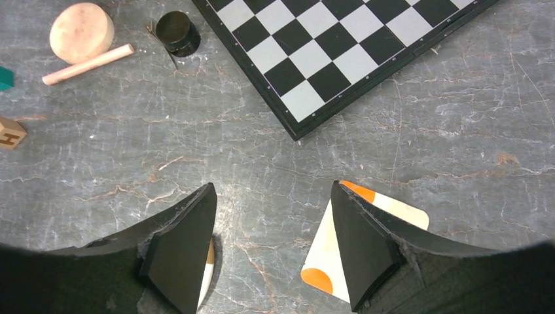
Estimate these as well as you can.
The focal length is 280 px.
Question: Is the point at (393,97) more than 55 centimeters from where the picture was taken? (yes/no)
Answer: No.

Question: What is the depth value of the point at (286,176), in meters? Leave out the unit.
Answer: 0.316

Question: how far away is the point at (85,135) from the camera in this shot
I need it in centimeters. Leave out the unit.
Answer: 36.5

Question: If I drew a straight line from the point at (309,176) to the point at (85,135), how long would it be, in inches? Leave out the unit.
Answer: 11.6

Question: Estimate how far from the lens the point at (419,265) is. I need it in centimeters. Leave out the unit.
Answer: 5.8

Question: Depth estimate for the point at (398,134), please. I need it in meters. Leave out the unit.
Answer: 0.307

